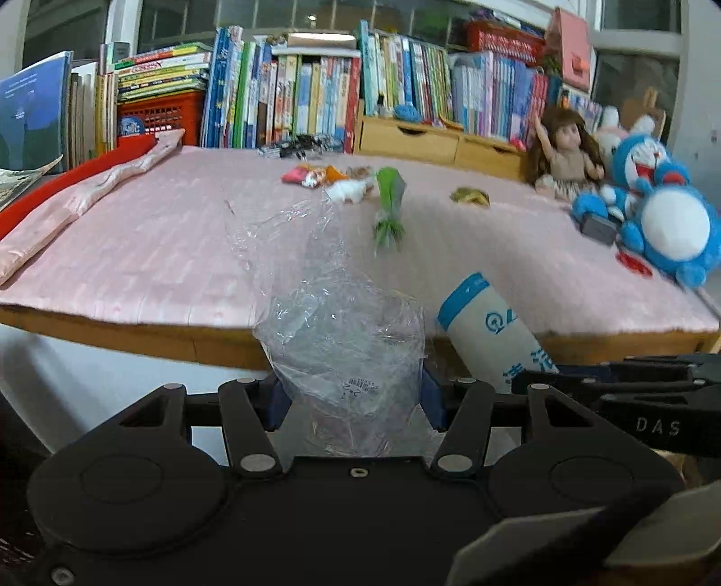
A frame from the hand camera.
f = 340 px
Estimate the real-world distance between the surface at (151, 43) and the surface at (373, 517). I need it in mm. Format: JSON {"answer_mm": 1259}
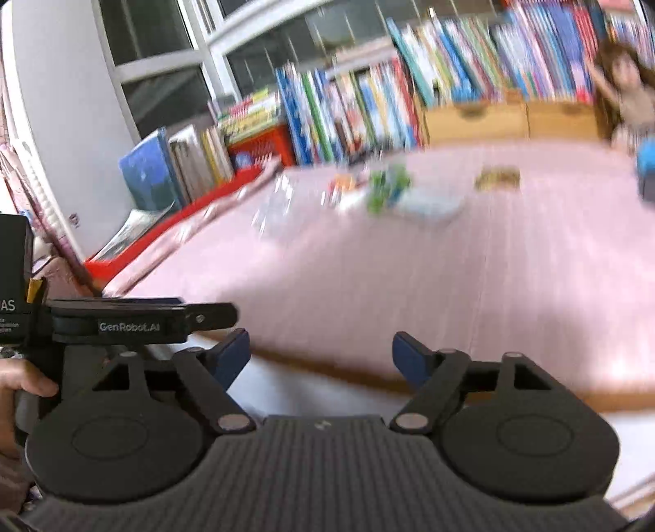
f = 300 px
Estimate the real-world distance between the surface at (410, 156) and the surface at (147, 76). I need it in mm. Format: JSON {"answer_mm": 903}
